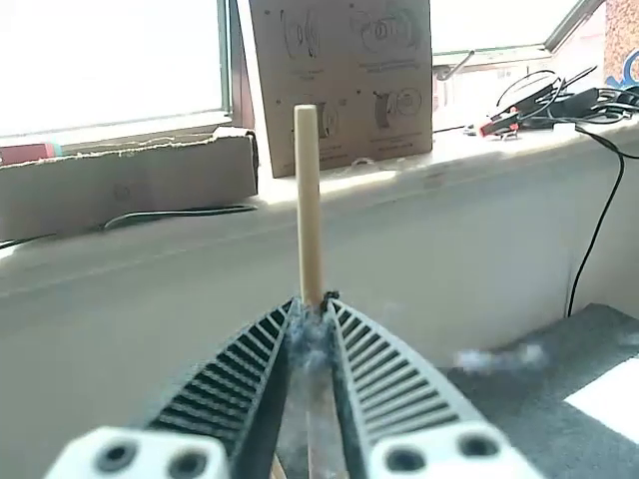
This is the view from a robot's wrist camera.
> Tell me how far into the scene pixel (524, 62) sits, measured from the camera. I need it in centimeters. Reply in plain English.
Roughly 115.5 cm from the viewpoint.
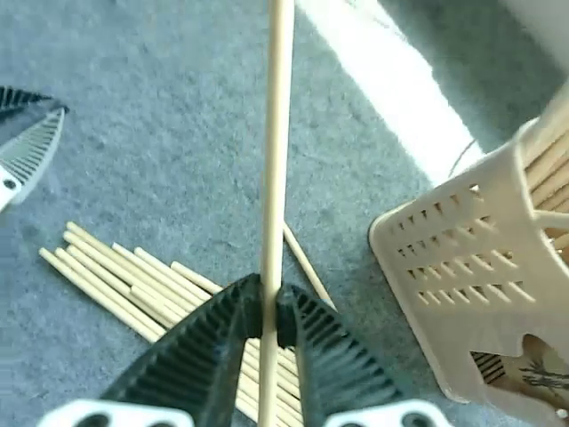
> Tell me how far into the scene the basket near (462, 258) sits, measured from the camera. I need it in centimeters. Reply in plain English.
Roughly 20.7 cm from the viewpoint.
